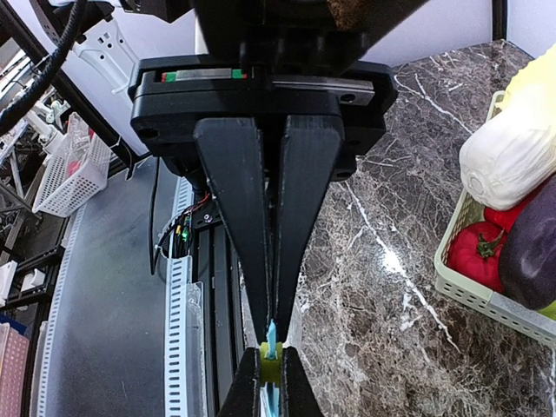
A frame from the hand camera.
[INFO] Gripper-view vertical move to the cabbage at (512, 148): Up.
[INFO] gripper-frame in-plane fingertip move to the blue strip at (271, 337): 0.0 centimeters right; 0.9 centimeters up.
[INFO] L/R of the pale green basket at (486, 294) w.r.t. gripper: Right.
[INFO] the blue strip at (271, 337) camera distance: 9.2 centimeters.
[INFO] lateral correction for the cabbage at (512, 148): 20.5 centimeters right.
